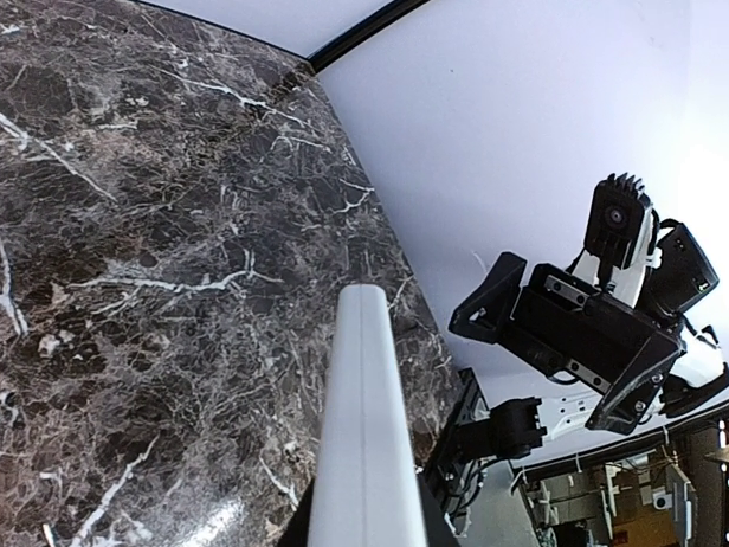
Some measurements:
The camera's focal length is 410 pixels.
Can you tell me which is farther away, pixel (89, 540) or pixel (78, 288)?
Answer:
pixel (78, 288)
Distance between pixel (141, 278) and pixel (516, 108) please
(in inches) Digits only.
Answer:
26.4
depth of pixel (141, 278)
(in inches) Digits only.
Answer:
11.1
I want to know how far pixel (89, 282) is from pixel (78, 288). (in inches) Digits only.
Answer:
0.4
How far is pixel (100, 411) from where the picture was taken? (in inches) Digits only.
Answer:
8.5
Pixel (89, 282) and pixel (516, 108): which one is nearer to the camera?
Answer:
pixel (89, 282)
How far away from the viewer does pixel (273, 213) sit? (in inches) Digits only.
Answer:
18.1
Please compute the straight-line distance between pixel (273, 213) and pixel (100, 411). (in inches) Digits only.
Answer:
11.7
